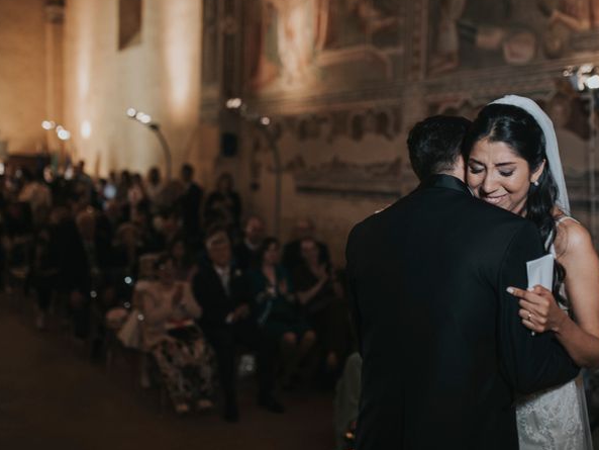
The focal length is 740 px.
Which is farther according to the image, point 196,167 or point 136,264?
point 196,167

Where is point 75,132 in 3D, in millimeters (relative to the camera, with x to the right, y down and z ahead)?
(-7588, -3110, 24969)

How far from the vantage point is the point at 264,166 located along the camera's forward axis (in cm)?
1342

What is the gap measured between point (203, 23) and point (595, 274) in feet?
44.8

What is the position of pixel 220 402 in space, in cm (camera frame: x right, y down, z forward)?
(-75, 170, 705)

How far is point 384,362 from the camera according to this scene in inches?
82.8

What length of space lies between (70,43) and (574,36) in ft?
69.0

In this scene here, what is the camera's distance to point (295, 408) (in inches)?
272

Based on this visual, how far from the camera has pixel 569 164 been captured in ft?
24.5

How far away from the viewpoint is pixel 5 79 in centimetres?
2501

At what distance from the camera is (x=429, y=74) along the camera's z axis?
9498 millimetres

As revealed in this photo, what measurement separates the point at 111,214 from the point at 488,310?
1103 cm

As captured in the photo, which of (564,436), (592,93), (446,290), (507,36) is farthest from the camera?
(507,36)

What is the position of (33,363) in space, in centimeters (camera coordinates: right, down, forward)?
(-289, 151, 802)

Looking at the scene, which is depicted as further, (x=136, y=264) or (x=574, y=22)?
(x=136, y=264)

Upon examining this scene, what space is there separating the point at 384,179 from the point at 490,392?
27.7 feet

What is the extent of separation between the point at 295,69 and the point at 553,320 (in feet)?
36.0

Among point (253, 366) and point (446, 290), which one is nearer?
point (446, 290)

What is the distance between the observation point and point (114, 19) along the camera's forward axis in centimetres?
2138

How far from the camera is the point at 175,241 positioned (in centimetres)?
816

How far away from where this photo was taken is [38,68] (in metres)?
25.7

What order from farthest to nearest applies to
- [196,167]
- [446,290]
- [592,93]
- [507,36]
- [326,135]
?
1. [196,167]
2. [326,135]
3. [507,36]
4. [592,93]
5. [446,290]

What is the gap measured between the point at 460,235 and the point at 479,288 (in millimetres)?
148
